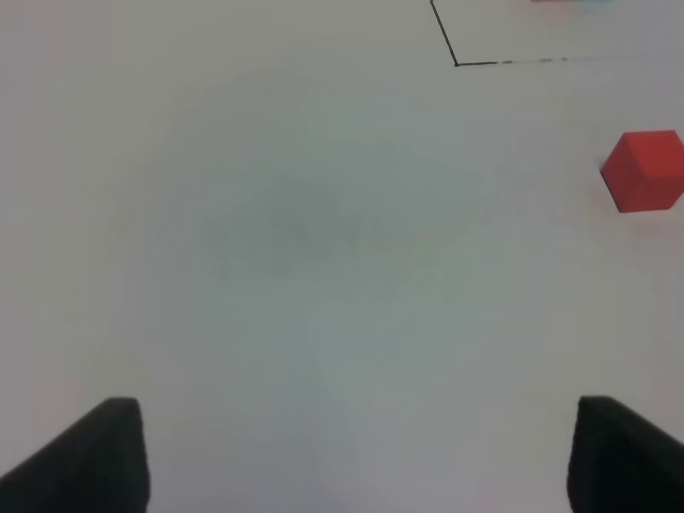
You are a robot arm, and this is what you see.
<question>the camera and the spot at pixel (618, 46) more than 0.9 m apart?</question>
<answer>nope</answer>
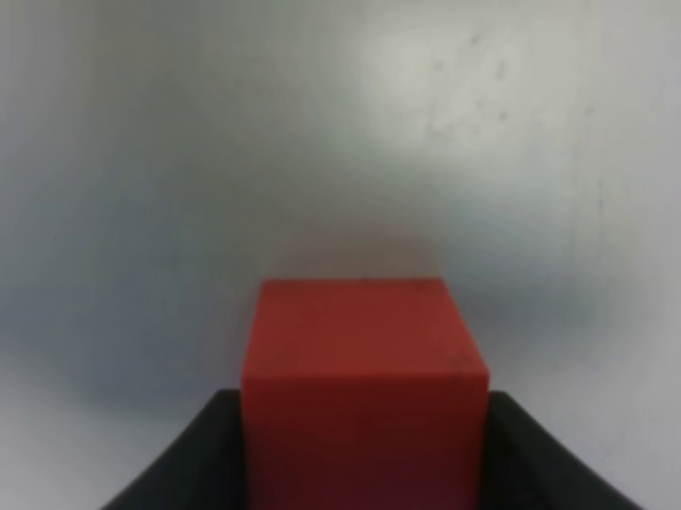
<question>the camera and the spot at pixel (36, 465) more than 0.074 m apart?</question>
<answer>yep</answer>
